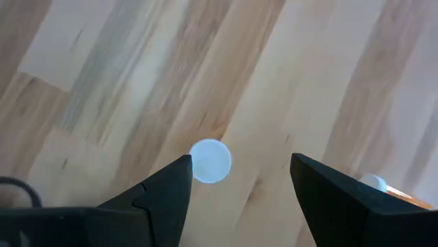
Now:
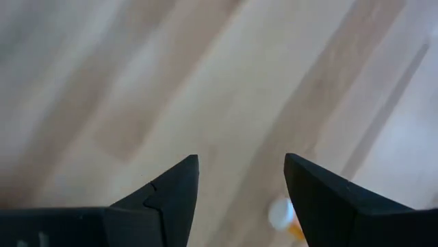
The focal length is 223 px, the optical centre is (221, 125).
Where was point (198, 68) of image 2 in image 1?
[257, 57]
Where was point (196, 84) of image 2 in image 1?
[257, 72]
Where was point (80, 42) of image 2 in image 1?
[145, 53]
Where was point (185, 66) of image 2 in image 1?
[244, 56]
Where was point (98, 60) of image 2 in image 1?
[164, 65]
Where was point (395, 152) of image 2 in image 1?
out of view
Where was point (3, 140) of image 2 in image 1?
[94, 155]
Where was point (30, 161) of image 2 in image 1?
[119, 172]
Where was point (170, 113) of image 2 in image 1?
[238, 104]
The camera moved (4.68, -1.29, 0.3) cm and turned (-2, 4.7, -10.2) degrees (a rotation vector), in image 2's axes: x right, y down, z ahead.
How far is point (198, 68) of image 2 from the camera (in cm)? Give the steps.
Same point in image 1: (257, 57)
Lens distortion: small
Corrected for the turn = (257, 57) rotated by (2, -4.7, 10.2) degrees = (251, 55)
Disparity in x = 251 - 198 = 53 px
Pixels from centre = 251 - 221 = 30 px
Depth = (focal length * move right - pixels from centre * move ahead) / disparity = (223 * 4.68 - 30 * 0.3) / 53 = (1043.64 - 9) / 53 = 1034.64 / 53 = 19.5 cm
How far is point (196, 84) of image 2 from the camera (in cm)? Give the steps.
Same point in image 1: (257, 72)
Lens distortion: small
Corrected for the turn = (257, 72) rotated by (2, -4.7, 10.2) degrees = (248, 70)
Disparity in x = 248 - 196 = 52 px
Pixels from centre = 248 - 221 = 27 px
Depth = (focal length * move right - pixels from centre * move ahead) / disparity = (223 * 4.68 - 27 * 0.3) / 52 = (1043.64 - 8.1) / 52 = 1035.54 / 52 = 19.9 cm
